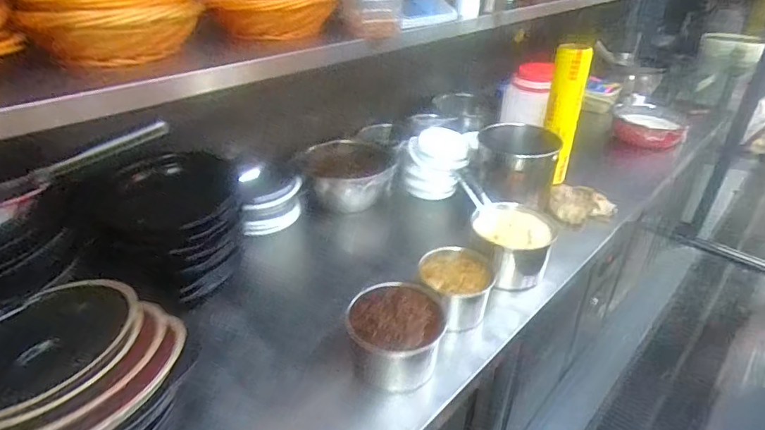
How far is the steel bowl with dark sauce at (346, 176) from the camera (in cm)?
134.9
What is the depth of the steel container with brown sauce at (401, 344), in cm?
84.1
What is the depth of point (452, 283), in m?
0.90
